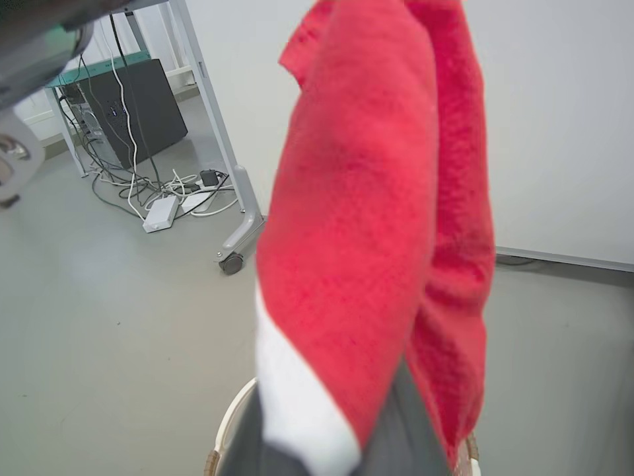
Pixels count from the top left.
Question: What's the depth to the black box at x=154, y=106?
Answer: 1.907 metres

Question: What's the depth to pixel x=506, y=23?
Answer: 0.472 metres

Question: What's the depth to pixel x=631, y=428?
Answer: 0.448 metres

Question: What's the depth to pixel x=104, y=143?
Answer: 1.649 metres

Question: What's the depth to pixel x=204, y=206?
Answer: 1.303 metres

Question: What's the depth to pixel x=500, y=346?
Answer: 0.607 metres

